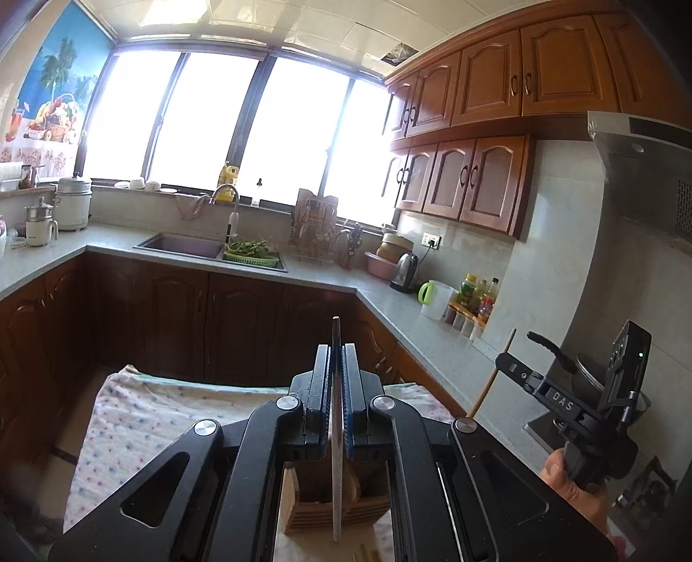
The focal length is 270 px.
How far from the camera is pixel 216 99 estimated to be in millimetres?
1434

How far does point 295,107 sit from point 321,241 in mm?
1041

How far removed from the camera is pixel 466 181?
1031mm

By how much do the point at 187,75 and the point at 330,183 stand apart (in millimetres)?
1438

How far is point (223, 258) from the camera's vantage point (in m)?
1.27

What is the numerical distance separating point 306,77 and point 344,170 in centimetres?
81.3

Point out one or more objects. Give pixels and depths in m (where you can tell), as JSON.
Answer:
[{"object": "wooden utensil holder", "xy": [308, 513]}, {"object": "flowered tablecloth", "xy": [143, 415], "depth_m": 0.349}, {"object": "thin metal chopstick", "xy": [335, 432]}]

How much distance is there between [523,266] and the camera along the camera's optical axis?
78.7 centimetres

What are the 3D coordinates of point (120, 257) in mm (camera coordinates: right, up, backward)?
(-989, 123, -952)

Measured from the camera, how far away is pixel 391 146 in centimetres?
163.7

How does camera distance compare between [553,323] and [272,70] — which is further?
[272,70]

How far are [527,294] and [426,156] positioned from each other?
981mm

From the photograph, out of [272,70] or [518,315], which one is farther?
[272,70]

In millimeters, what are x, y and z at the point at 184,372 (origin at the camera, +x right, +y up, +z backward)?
(-799, -476, -1227)

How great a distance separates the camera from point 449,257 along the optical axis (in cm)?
148.2

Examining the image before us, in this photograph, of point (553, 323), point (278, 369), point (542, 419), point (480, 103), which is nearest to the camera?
point (542, 419)

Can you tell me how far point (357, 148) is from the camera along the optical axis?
6.027ft

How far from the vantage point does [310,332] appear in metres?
1.35
